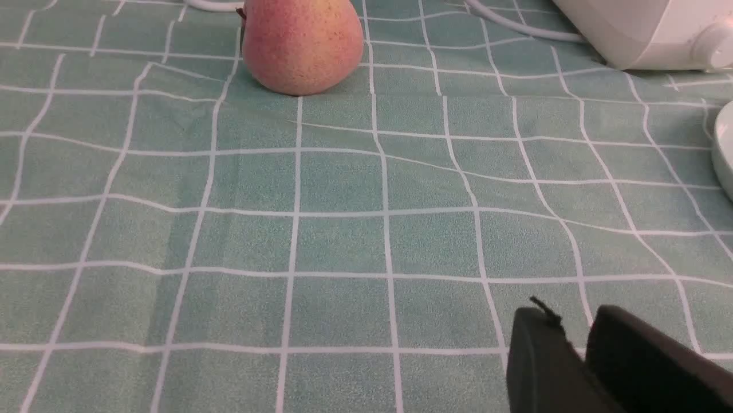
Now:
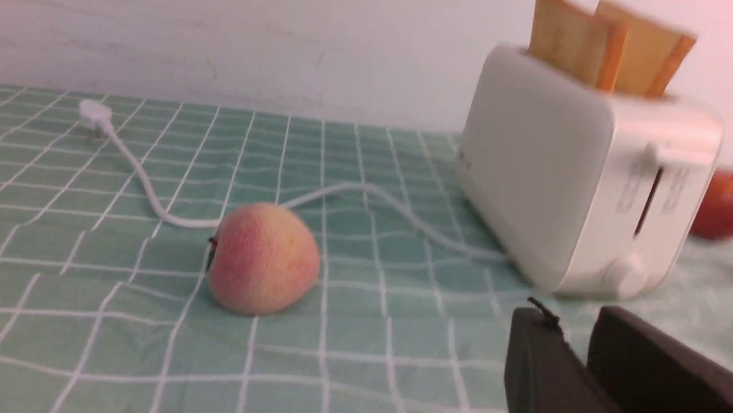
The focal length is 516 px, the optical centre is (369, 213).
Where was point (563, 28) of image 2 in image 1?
out of view
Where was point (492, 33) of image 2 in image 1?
out of view
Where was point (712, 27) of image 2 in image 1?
out of view
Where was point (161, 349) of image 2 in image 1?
[205, 125]
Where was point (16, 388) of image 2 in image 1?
[62, 162]
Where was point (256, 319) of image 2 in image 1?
[301, 98]
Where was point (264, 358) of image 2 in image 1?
[314, 134]
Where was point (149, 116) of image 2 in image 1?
out of view
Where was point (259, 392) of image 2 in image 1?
[314, 163]
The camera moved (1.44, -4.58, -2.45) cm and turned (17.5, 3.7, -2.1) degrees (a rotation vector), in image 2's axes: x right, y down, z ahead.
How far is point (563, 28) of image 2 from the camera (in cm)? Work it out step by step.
In image 1: out of view, so can't triangulate
Estimated depth ≈ 46.2 cm
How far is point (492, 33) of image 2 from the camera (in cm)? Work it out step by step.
In image 1: out of view, so can't triangulate
Estimated depth ≈ 72.9 cm
